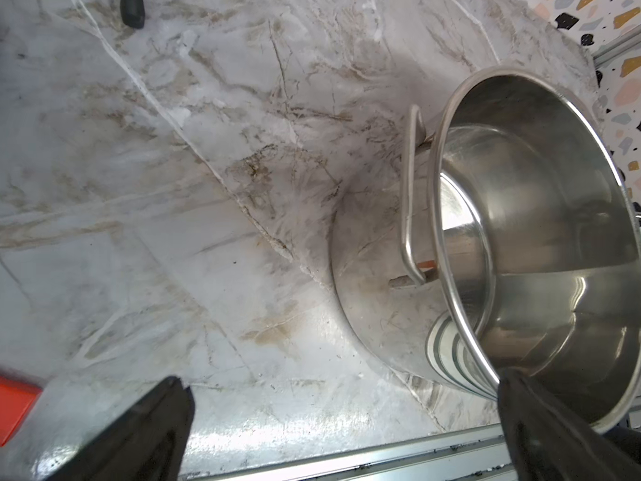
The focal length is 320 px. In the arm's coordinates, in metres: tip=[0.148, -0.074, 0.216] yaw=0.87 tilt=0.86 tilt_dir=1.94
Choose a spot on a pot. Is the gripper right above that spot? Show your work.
Pot: pixel (489, 271)
Spot straight below the gripper: (226, 332)
Error right in the image: about 0.317 m
Error up in the image: about 0.060 m
Image right, in the arm's axes = (cos(yaw), sin(yaw)) = (cos(0.87), sin(0.87)) = (0.645, 0.764)
Image up, in the arm's axes = (-sin(yaw), cos(yaw)) = (-0.764, 0.645)
Move = error right * image right + error up * image up = 0.317 * (0.645, 0.764) + 0.060 * (-0.764, 0.645) = (0.159, 0.281) m
Goal = tip + move = (0.148, -0.074) + (0.159, 0.281) = (0.307, 0.207) m
Distance to move = sqrt(0.159^2 + 0.281^2) = 0.323 m
Lined up (within 0.02 m)? 0.323 >= 0.02, so no
